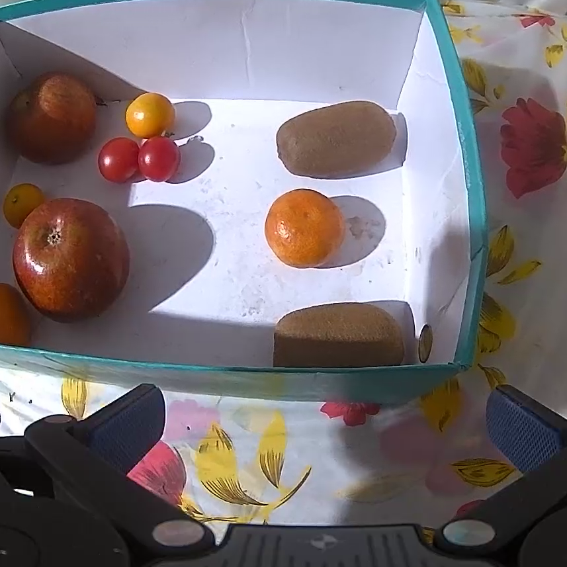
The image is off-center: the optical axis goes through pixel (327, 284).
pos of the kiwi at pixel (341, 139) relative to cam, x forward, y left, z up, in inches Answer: (11.4, -0.4, 3.1)
